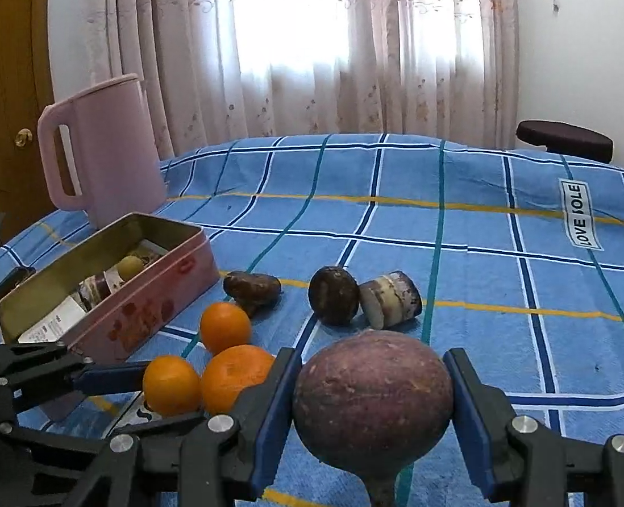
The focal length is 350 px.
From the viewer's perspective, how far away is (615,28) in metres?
1.193

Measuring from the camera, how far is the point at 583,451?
55 mm

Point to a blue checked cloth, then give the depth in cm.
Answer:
[536,329], 18.9 cm

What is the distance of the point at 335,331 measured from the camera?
0.741 ft

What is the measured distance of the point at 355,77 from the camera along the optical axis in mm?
1323

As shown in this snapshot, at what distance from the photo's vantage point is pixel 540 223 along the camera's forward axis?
0.301m

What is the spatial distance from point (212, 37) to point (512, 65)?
1.893 m

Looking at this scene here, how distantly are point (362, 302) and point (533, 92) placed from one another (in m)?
2.493

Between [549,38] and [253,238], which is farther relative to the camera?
[549,38]

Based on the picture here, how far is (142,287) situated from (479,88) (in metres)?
2.105

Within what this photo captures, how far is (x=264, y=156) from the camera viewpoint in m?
0.477

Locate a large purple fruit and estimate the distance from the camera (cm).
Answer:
(373, 400), 8.1 cm

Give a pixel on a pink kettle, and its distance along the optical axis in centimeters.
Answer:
(102, 147), 42.2 centimeters

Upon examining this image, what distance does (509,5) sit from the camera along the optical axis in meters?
1.571

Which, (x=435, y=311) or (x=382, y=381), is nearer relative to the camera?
(x=382, y=381)

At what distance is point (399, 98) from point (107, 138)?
4.414 ft

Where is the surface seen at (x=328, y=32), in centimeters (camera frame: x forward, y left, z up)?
(120.2, -3.2, 88.6)

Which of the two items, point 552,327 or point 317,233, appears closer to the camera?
point 552,327

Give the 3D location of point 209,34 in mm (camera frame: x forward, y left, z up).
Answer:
(966, 369, 720)

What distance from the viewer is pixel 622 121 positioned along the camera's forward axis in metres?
1.438
